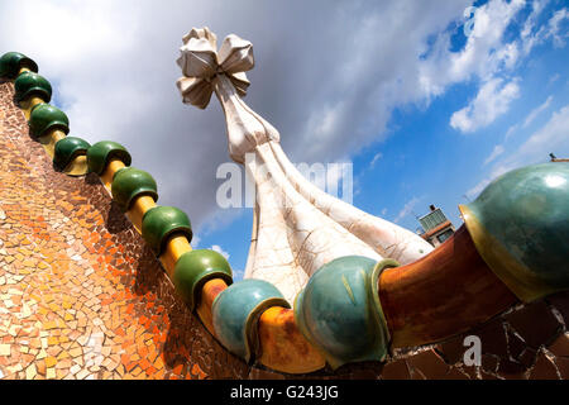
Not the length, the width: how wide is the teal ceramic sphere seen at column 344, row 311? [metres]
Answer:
0.384 metres
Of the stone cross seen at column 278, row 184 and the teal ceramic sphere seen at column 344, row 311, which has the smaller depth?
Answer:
the teal ceramic sphere
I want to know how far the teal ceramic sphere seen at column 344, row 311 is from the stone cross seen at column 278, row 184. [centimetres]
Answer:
334.8 centimetres
